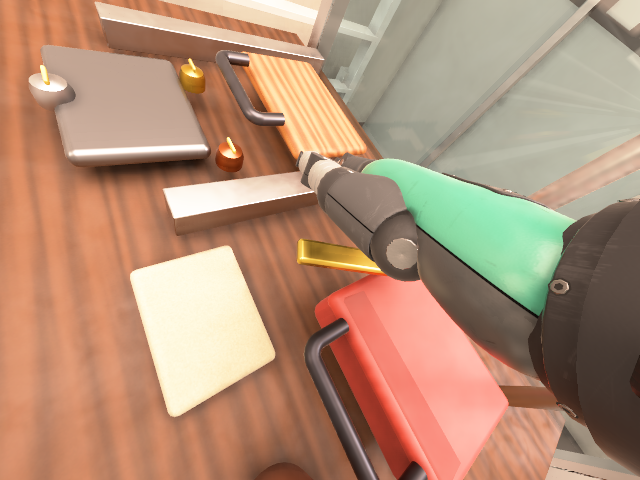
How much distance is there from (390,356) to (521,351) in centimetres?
17.0

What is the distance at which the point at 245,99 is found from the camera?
295mm

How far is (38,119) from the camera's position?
276mm

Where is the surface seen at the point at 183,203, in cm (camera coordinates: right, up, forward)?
(-14.6, 3.9, 25.7)

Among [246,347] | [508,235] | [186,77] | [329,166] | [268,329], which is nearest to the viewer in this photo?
[508,235]

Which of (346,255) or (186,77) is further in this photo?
(186,77)

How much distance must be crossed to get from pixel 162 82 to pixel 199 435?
41.4 centimetres

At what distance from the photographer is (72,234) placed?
9.39 inches

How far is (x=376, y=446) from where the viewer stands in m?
0.259

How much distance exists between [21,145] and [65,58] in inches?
4.59

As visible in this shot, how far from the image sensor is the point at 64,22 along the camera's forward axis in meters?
0.356

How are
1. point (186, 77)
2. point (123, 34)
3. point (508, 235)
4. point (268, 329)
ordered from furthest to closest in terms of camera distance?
point (123, 34), point (186, 77), point (268, 329), point (508, 235)

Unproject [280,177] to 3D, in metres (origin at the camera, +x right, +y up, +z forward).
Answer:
(-0.054, 0.086, 0.329)

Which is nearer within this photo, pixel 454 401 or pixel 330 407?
pixel 330 407

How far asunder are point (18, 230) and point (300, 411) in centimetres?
32.0

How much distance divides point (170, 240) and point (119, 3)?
48.0 centimetres

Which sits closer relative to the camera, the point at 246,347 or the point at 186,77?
the point at 246,347

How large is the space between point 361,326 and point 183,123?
32.3 centimetres

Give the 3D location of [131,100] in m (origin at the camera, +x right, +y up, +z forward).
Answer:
(-0.229, 0.169, 0.291)

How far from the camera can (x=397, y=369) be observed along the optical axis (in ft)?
0.695

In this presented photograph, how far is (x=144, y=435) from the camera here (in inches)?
7.67

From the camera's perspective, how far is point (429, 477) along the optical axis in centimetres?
18.3

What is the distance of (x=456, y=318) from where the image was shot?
7.7cm
